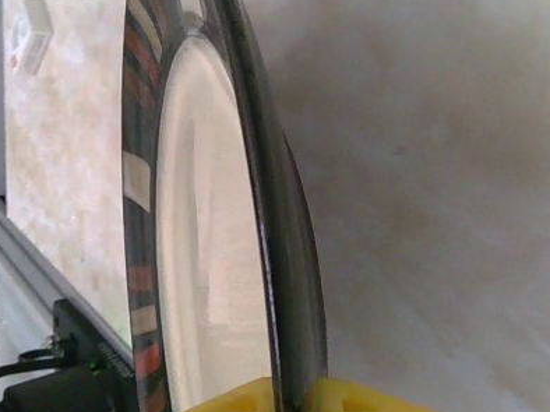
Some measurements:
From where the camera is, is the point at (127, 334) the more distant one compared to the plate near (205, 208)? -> yep
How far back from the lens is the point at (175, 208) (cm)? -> Its depth is about 22.0cm.
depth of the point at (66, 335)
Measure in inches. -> Depth: 16.5in.
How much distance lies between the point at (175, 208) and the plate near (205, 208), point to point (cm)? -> approx 2.7cm
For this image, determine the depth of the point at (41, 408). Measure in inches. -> 12.9in from the camera.
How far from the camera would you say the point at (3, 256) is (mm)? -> Estimated at 569mm.
